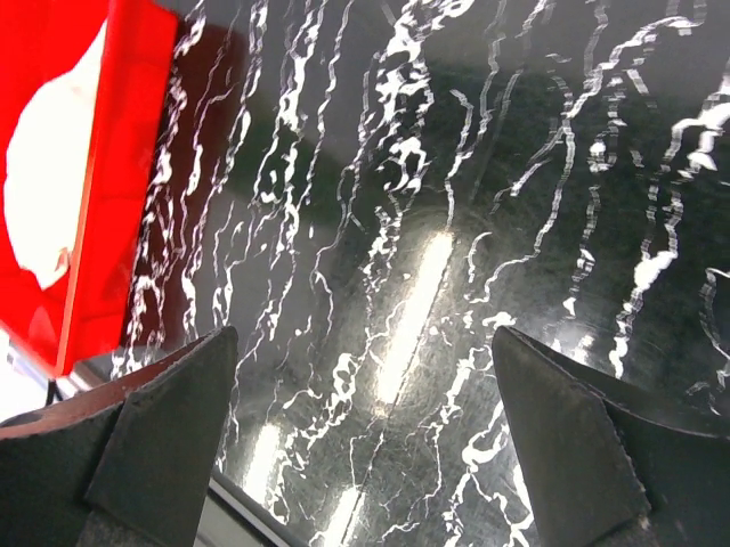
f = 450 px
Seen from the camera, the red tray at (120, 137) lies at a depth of 18.1 in.
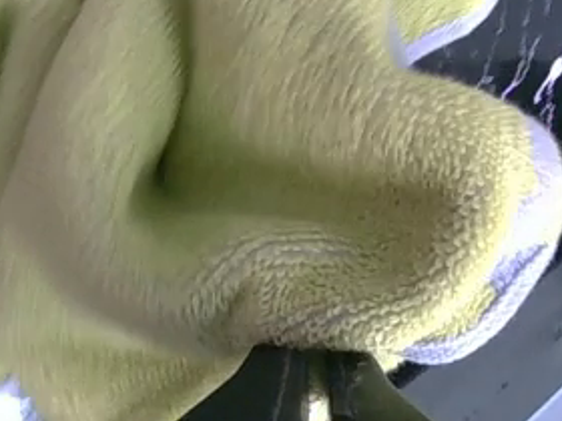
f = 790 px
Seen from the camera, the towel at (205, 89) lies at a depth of 5.4 in.
